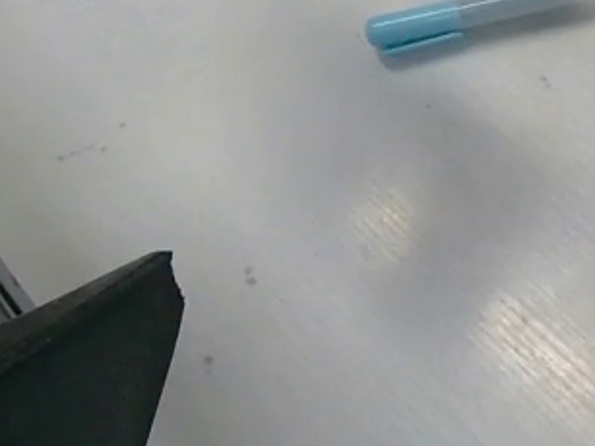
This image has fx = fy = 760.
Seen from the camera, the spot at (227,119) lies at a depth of 0.389 m.
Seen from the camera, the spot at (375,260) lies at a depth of 0.332 m.
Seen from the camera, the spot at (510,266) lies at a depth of 0.308 m.
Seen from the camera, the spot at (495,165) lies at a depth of 0.326 m.
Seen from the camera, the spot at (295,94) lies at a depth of 0.378 m.
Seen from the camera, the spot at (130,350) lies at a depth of 0.133 m.
